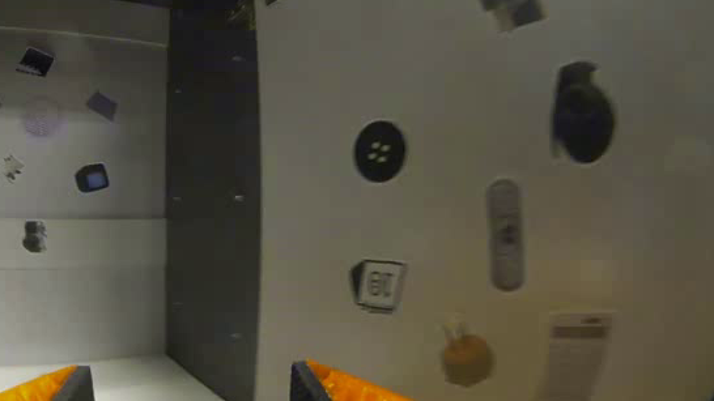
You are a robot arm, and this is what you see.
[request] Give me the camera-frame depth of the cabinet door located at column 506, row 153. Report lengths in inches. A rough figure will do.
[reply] approx. 8 in
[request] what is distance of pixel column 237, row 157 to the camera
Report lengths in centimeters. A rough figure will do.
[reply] approx. 40 cm
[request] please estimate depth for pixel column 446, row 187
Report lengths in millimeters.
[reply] approx. 236 mm
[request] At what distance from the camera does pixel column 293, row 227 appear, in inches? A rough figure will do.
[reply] approx. 13 in
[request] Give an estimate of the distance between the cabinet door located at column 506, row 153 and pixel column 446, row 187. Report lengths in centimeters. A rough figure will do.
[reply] approx. 4 cm
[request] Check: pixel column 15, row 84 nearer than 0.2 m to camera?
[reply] nope
